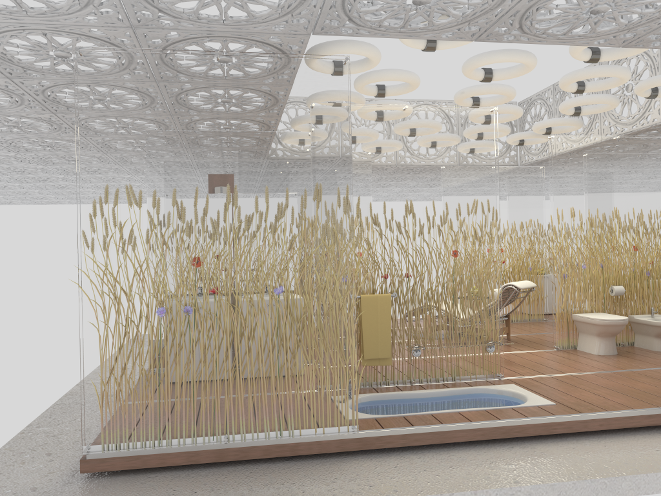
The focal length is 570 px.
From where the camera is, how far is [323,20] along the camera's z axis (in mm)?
3797

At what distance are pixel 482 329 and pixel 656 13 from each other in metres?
2.93

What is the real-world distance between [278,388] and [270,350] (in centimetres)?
26

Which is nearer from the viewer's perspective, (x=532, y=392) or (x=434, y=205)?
(x=532, y=392)

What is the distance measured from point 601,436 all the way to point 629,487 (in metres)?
0.75

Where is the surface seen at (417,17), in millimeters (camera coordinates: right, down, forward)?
(635, -1676, 4157)

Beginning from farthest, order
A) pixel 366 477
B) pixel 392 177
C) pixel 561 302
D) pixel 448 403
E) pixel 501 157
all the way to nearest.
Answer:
1. pixel 501 157
2. pixel 561 302
3. pixel 392 177
4. pixel 448 403
5. pixel 366 477

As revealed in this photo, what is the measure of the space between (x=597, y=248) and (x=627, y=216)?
578 millimetres

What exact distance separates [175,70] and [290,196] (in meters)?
1.11

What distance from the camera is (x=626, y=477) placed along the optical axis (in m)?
3.53

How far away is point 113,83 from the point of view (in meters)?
3.69

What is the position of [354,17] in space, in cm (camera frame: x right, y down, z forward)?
(16, -152, 378)

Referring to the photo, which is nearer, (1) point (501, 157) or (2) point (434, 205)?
(2) point (434, 205)

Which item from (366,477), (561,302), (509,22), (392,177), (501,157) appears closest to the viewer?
(366,477)

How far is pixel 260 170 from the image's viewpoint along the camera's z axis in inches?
151

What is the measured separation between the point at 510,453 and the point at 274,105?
9.46ft

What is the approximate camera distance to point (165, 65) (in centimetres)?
375

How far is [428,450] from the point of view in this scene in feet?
13.3

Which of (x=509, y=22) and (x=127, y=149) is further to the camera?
(x=509, y=22)

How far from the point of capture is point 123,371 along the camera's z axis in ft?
12.1

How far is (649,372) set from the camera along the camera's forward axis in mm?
5596

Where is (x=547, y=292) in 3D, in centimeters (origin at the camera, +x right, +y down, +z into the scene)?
(401, 82, 1056)

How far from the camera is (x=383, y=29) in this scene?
3974mm
